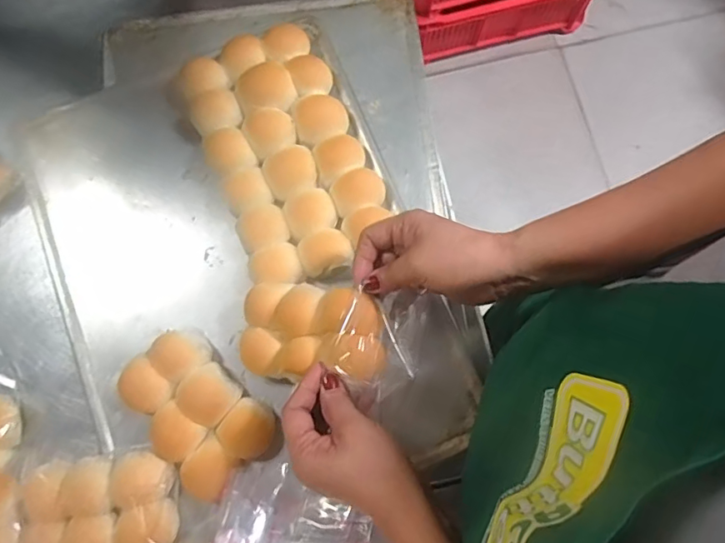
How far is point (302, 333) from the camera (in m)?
0.410
